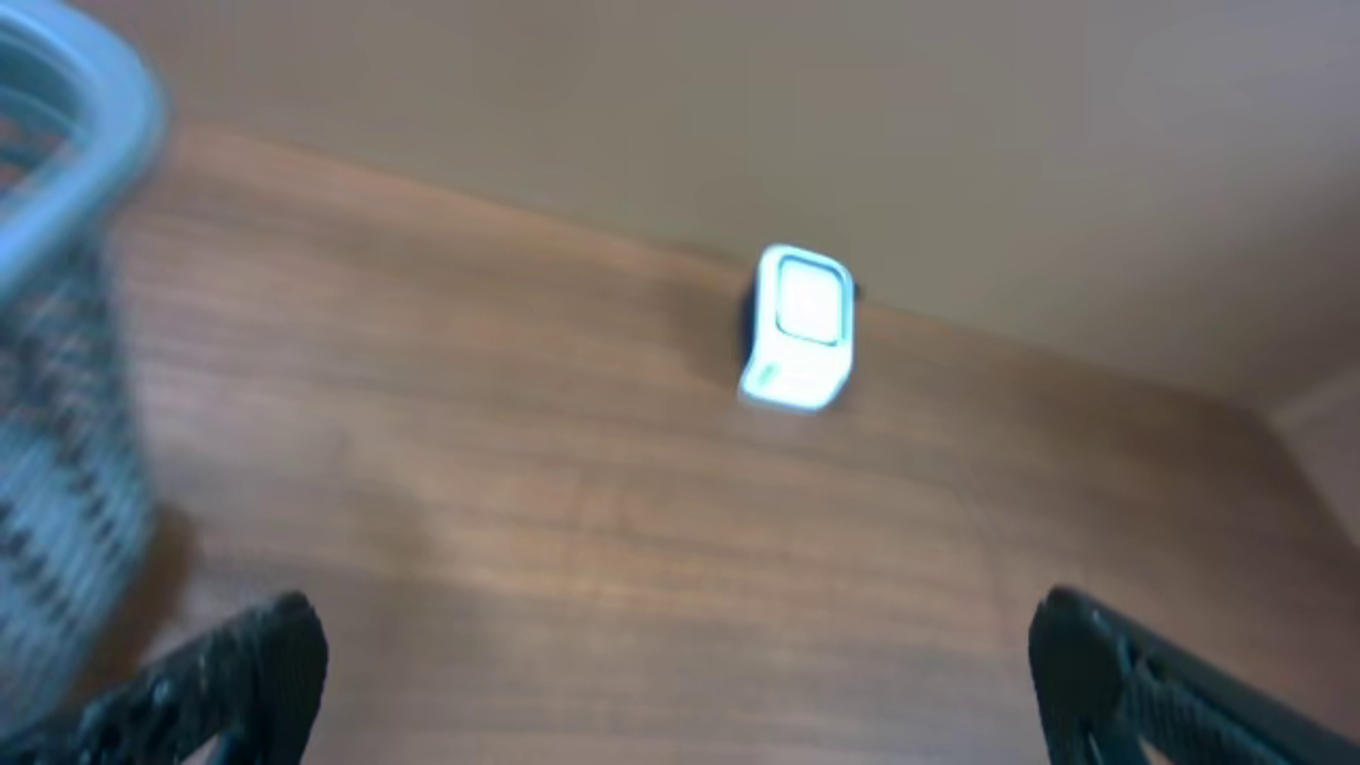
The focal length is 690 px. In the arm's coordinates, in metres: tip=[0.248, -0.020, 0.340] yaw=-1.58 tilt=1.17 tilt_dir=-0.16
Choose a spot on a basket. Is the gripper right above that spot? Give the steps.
Basket: at (77, 92)
Going straight down, the gripper lands: below the picture
Offset right in the picture ≈ -0.177 m
Offset up in the picture ≈ 0.173 m
Picture right, in the arm's axes = (cos(yaw), sin(yaw)) = (cos(-1.58), sin(-1.58)) = (-0.009, -1.000)
Picture up, in the arm's axes = (-sin(yaw), cos(yaw)) = (1.000, -0.009)
Move = offset right · picture right + offset up · picture up = -0.177 · (-0.009, -1.000) + 0.173 · (1.000, -0.009) = (0.175, 0.175) m
New position = tip + move = (0.248, -0.020) + (0.175, 0.175) = (0.423, 0.155) m
Length of the move = √(0.175² + 0.175²) = 0.247 m
Lined up (within 0.02 m)? 0.247 ≥ 0.02, so no
